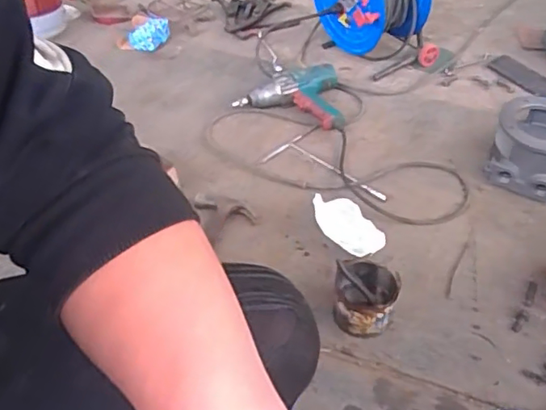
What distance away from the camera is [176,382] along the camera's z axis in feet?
0.984

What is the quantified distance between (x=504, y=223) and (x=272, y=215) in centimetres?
47.4

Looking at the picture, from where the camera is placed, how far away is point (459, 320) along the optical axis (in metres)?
0.932

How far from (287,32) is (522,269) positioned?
1.050 m

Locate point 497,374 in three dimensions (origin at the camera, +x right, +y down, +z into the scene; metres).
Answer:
(0.351, 0.264, 0.861)

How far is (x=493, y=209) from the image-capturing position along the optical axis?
44.04 inches

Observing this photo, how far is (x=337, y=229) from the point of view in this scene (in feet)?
3.413

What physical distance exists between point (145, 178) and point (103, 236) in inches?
1.75

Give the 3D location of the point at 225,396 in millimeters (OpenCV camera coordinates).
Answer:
(-21, 93, 294)

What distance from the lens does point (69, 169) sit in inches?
13.14

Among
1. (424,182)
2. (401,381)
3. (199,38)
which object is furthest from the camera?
(199,38)

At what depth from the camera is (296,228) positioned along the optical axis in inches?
42.48

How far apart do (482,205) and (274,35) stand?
2.998ft

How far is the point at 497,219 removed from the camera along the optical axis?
1.104 metres

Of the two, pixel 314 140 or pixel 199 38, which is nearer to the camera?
pixel 314 140

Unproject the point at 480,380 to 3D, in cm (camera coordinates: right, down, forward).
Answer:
(32.2, 27.0, 85.8)

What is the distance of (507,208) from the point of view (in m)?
1.112

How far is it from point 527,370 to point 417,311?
0.192m

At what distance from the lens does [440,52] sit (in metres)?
1.522

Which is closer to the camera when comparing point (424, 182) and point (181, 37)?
point (424, 182)

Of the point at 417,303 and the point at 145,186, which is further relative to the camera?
the point at 417,303

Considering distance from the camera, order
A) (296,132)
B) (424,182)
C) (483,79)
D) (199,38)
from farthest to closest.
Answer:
1. (199,38)
2. (483,79)
3. (296,132)
4. (424,182)

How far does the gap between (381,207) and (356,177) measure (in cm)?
9.5
